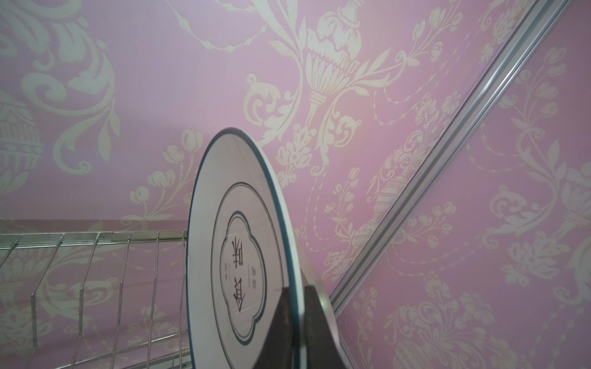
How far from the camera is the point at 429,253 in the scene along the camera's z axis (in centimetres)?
45.1

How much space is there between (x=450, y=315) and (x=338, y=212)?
294 mm

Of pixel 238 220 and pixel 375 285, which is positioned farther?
pixel 375 285

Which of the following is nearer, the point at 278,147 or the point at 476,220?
the point at 278,147

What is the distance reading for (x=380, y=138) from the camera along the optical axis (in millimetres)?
353

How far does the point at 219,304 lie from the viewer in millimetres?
173

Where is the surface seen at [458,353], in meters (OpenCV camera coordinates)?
(0.309, 0.311, 0.396)

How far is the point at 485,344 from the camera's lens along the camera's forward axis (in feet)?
1.20

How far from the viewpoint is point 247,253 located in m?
0.14

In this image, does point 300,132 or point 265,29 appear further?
point 300,132

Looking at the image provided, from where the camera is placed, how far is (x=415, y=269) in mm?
471

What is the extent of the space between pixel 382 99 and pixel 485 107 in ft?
0.75

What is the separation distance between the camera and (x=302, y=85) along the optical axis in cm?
24.6

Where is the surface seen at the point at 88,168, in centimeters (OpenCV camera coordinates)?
(-19.9, -1.0, 19.8)

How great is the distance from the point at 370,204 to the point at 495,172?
223mm

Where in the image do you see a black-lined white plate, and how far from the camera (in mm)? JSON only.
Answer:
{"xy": [236, 224], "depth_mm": 147}

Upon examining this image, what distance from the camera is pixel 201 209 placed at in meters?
0.18

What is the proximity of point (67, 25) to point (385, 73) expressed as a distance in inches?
12.60
